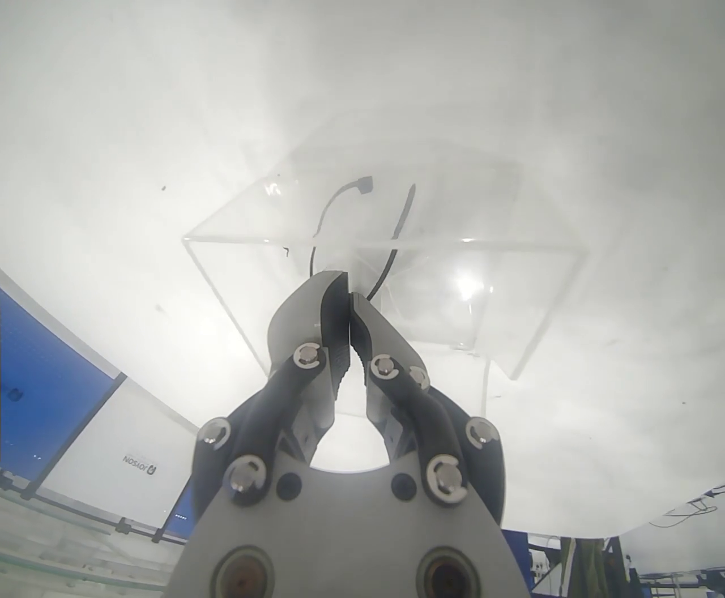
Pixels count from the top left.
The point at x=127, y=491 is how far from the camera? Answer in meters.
Approximately 2.400 meters
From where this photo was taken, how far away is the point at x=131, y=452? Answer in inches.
Approximately 98.1 inches
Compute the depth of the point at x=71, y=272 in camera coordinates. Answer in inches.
Approximately 7.4 inches
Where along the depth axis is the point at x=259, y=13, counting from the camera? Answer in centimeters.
Approximately 6.8 centimeters
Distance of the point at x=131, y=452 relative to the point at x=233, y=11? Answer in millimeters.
Approximately 3582 millimeters
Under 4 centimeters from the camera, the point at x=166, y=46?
No
